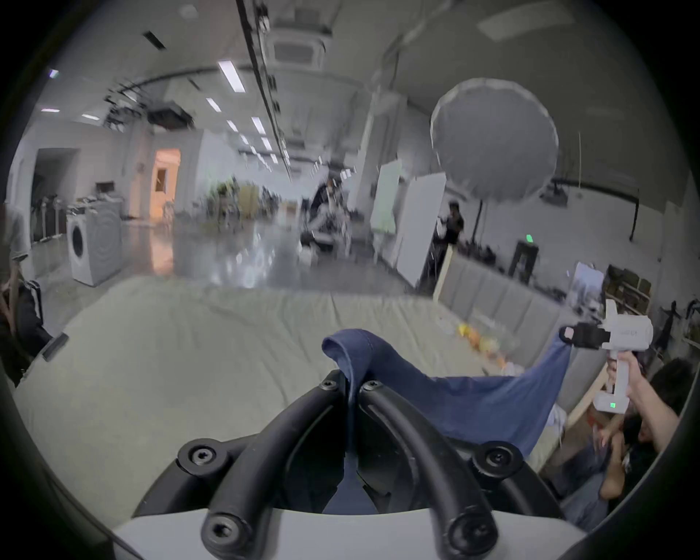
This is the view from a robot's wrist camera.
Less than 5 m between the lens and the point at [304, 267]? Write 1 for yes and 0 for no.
1

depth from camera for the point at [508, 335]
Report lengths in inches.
26.9 in

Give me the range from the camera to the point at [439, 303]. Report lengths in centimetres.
135.9 cm

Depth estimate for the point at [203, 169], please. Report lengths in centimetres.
478.1 cm

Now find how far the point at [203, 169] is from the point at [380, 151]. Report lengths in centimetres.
549.3 cm

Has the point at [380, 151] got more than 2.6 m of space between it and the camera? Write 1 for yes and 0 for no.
1

